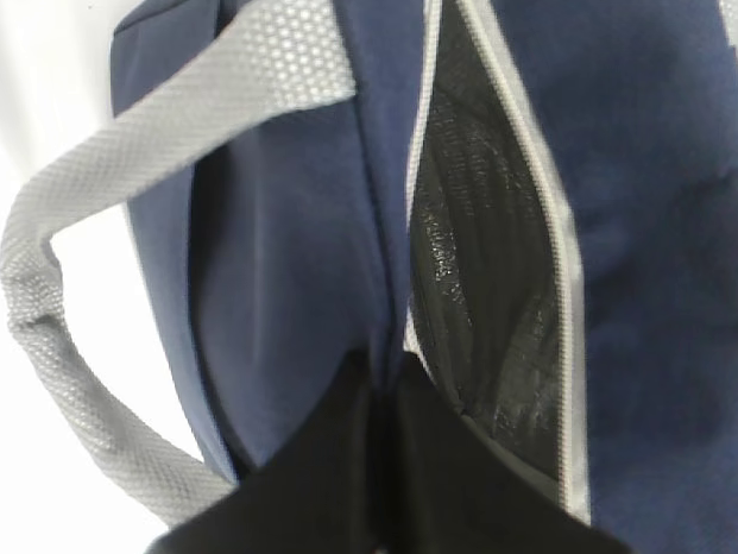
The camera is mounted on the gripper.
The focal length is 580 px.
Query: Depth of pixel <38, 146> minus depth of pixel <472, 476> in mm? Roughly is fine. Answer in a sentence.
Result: The camera's distance to pixel <38, 146> is greater than its distance to pixel <472, 476> by 204 mm.
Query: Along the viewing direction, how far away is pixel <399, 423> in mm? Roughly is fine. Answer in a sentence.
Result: The distance between the lens and pixel <399, 423> is 93 mm.
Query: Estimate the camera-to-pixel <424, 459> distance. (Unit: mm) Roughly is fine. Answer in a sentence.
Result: The estimated depth of pixel <424, 459> from the camera is 79 mm.
